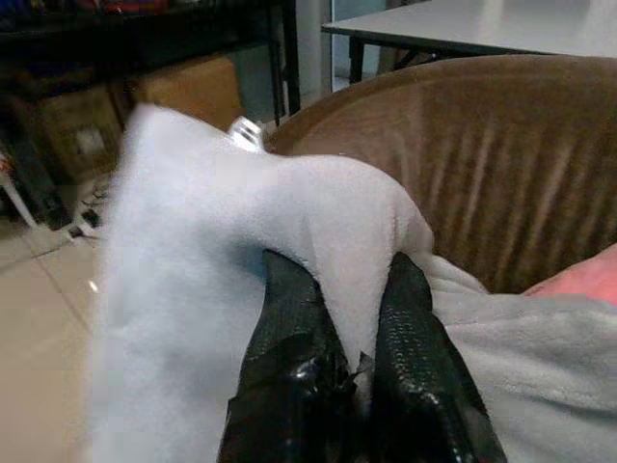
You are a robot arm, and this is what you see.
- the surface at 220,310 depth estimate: 4 in
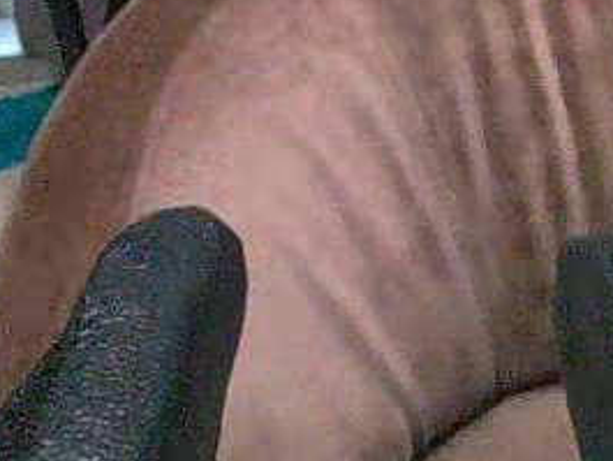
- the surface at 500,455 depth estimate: 25 in
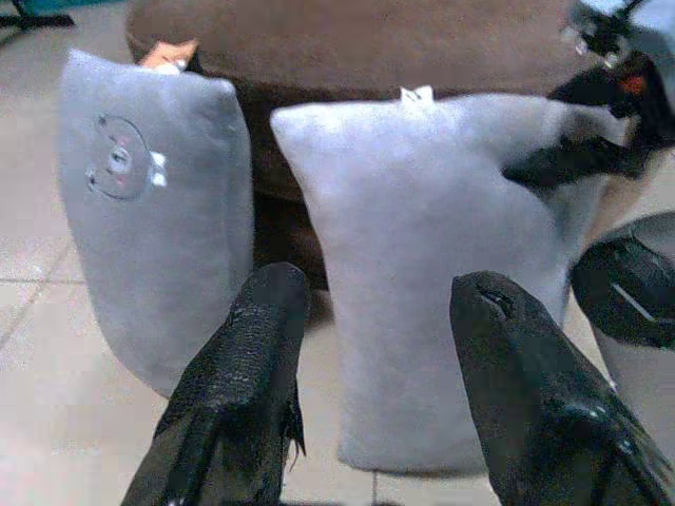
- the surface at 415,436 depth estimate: 18 in
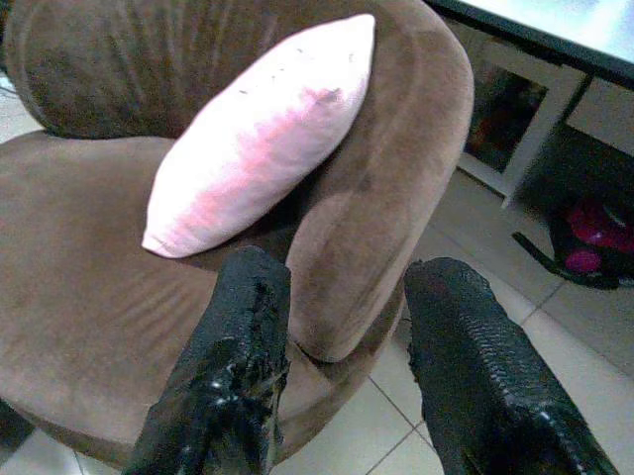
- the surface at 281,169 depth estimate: 17 in
